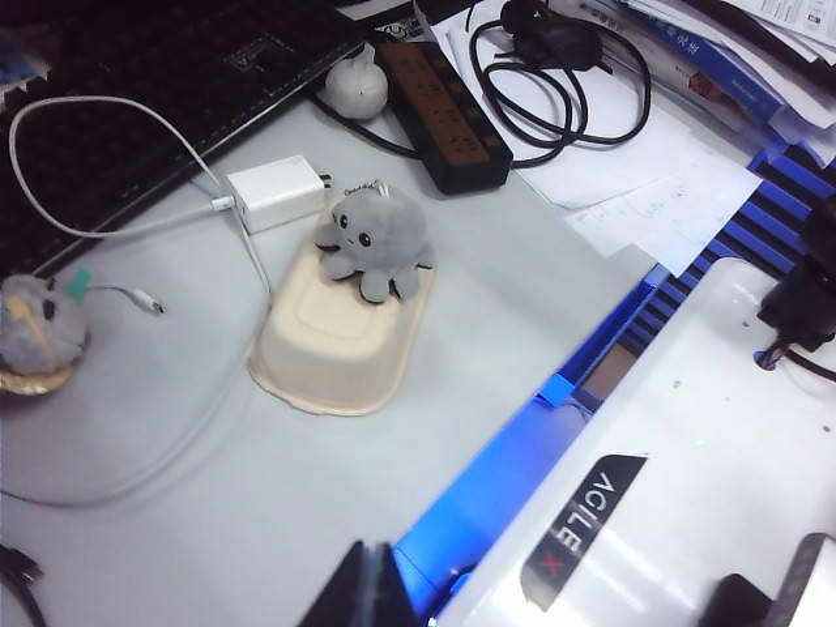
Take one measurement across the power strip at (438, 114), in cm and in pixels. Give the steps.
Actual span: about 7.7 cm
Edges: (407, 134), (472, 95)
Apparent span = sqrt((472 - 407)^2 + (134 - 95)^2) = 76 px
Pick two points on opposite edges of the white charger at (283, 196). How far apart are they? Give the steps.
Actual span: about 5.0 cm
Edges: (273, 162), (291, 220)
Apparent span = sqrt((291 - 273)^2 + (220 - 162)^2) = 61 px
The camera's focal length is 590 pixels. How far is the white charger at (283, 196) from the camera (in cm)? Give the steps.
Distance = focal length * actual span / apparent span = 590 * 5.0 / 61 = 48.4 cm
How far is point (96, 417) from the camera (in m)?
0.38
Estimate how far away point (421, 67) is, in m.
0.61
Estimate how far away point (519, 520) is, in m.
0.39
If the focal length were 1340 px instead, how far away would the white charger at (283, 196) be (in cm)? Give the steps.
Distance = focal length * actual span / apparent span = 1340 * 5.0 / 61 = 109.8 cm
